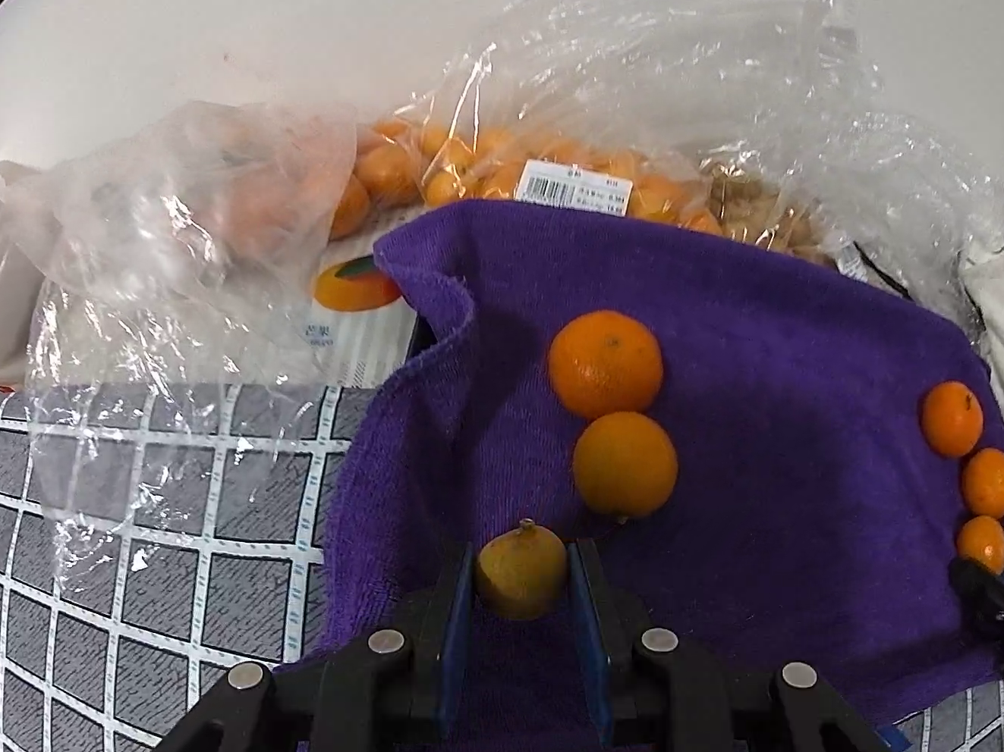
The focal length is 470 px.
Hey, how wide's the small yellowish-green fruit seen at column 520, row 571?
approximately 23 mm
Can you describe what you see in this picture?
Several round fruits lie on a purple towel over a grey and white checked cloth, with clear plastic bags of orange fruit behind and black gripper jaws in the foreground.
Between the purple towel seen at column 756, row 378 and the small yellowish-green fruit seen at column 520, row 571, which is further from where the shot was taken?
the purple towel
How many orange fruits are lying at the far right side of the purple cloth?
There are three orange fruits at the far right side.
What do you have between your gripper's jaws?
A small yellowish-green fruit with a stem.
